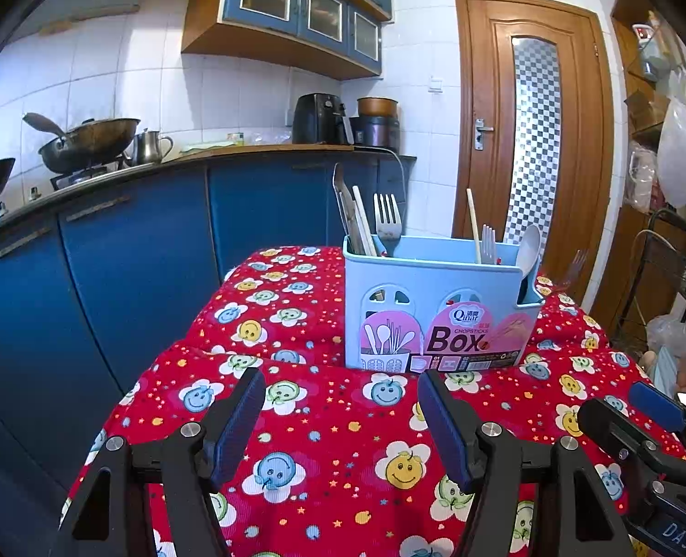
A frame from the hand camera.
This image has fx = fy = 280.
How far does the camera sit from the point at 311,95?
(a) 158.5 centimeters
(b) 109.9 centimeters
(b) 109.9 centimeters

What's the depth of the point at 182,402 in this frame?
(a) 39.7 centimeters
(b) 9.6 centimeters
(c) 80.5 centimeters
(d) 19.5 centimeters
(d) 19.5 centimeters

I'd like to know how much farther the point at 375,375 is than the point at 423,422 from where the camera is.
(a) 2.6 centimeters
(b) 4.8 centimeters
(b) 4.8 centimeters

